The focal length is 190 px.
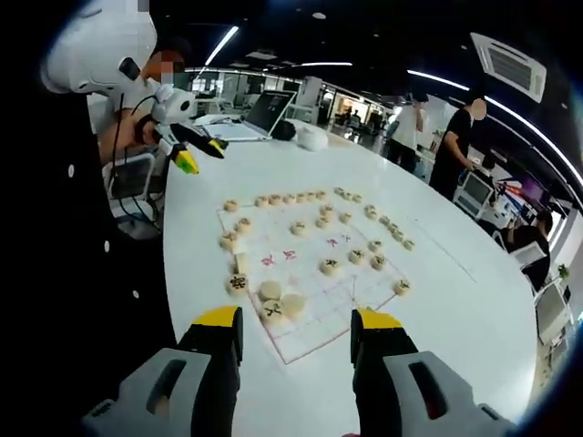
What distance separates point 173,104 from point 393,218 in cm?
56.2

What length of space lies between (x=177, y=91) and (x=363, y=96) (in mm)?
5888

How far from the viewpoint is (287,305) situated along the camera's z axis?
0.673ft

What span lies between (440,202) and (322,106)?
5.54 m

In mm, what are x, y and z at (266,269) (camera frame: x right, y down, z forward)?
(-41, 68, 254)

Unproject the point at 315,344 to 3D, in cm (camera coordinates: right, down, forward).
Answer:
(2.1, 13.8, 18.0)

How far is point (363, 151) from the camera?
1.11 metres

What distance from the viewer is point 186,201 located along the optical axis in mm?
336

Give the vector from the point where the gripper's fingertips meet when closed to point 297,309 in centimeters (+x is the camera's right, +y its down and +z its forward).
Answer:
(-1.0, 4.7, 7.5)

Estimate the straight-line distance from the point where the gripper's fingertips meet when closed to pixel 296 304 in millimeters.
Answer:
93

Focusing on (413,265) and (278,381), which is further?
(413,265)

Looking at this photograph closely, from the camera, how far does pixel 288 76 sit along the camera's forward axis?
15.617 feet

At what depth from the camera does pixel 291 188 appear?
18.44 inches

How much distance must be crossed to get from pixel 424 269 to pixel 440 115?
4.59 m

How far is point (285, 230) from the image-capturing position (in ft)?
1.08

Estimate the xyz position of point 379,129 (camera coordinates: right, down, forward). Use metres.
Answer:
(2.464, -2.688, 4.908)

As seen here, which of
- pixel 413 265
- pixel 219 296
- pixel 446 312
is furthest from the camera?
pixel 413 265

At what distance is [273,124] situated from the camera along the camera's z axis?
765 millimetres

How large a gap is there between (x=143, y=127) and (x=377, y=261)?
50.5 cm

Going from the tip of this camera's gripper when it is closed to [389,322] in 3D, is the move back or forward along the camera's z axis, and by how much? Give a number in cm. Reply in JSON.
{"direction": "back", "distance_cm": 5.1}

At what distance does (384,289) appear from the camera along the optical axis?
0.860 ft

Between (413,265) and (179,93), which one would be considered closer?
(179,93)

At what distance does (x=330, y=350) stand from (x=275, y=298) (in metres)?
0.09

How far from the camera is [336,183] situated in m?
0.55

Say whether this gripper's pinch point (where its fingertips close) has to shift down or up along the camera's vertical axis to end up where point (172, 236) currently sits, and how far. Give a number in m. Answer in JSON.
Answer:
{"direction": "up", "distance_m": 0.029}

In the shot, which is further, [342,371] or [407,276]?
[407,276]

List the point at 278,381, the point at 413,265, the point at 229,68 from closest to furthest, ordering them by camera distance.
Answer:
the point at 278,381 → the point at 413,265 → the point at 229,68
